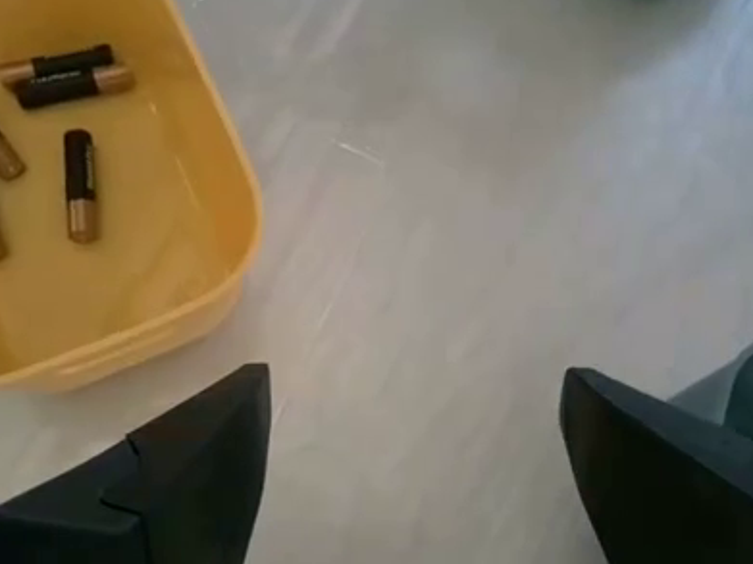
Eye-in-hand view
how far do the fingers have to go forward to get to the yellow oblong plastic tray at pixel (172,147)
14.9 centimeters
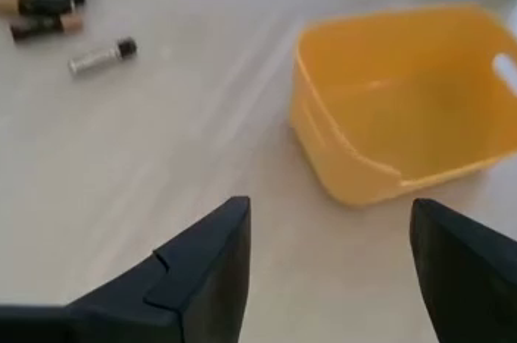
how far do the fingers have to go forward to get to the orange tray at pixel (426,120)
20.5 centimeters
